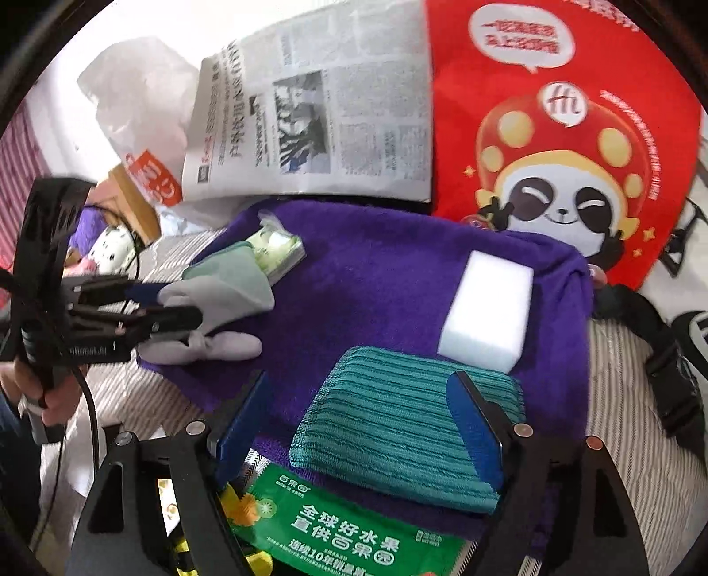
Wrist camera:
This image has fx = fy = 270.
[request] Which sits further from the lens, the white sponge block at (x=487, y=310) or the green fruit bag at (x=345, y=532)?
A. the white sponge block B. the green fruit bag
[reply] A. the white sponge block
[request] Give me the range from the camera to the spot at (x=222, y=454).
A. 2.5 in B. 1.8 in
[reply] A. 2.5 in
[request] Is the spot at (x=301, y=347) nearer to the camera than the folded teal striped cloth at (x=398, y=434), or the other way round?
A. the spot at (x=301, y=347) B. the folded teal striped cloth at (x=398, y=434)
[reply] B. the folded teal striped cloth at (x=398, y=434)
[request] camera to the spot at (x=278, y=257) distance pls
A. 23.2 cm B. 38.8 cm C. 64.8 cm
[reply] A. 23.2 cm
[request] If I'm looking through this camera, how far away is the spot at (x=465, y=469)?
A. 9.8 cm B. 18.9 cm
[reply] A. 9.8 cm
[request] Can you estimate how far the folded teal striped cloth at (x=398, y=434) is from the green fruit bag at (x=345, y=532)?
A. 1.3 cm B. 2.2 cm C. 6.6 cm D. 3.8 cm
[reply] C. 6.6 cm
